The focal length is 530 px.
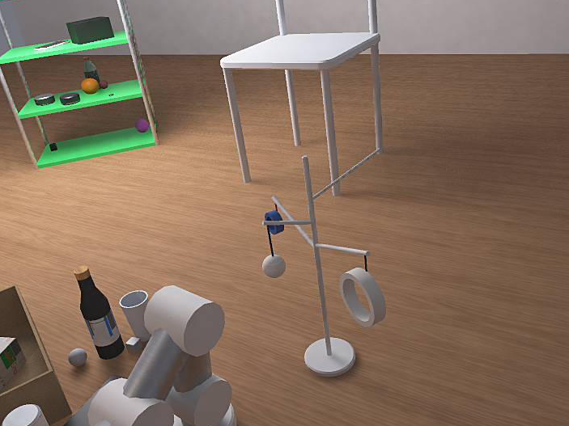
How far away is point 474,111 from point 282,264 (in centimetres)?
173.9

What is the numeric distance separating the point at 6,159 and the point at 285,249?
1788 millimetres

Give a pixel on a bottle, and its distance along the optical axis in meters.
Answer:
(98, 317), 1.172 meters

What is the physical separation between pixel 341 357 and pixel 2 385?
2.474ft

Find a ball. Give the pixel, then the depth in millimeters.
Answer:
(77, 357), 1198 millimeters

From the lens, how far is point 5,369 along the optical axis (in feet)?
3.91

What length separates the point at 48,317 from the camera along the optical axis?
140.6 cm

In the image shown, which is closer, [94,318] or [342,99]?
[94,318]

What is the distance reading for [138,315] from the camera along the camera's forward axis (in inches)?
48.13

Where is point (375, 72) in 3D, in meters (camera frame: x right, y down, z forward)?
(0.334, -0.515, 1.923)

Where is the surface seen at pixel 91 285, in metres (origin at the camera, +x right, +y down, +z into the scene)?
(-0.419, 0.158, 1.155)

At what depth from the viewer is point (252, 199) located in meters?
1.87

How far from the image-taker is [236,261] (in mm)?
1522

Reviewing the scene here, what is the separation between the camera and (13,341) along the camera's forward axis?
3.990ft

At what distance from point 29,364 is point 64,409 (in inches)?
8.79

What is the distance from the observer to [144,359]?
33.78 inches

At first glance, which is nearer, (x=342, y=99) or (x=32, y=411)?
(x=32, y=411)

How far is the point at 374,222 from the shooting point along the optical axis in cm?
161.1
